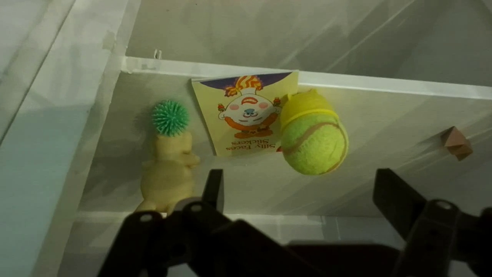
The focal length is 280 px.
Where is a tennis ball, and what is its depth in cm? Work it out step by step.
Location: (315, 148)
Edge pixels: (281, 144), (348, 144)
Size in pixels = 348 − 281 = 67 px
Actual size ≈ 6.1 cm
Depth = focal length × actual size / size in pixels = 280 × 6.1 / 67 = 25.5 cm
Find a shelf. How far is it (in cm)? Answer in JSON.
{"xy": [369, 123], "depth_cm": 34.2}
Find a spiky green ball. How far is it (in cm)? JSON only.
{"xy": [170, 117], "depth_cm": 27.8}
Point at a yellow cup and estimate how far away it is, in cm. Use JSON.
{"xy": [307, 105], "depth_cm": 26.6}
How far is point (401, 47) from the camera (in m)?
0.596
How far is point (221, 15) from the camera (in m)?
0.527
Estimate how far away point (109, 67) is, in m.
0.232
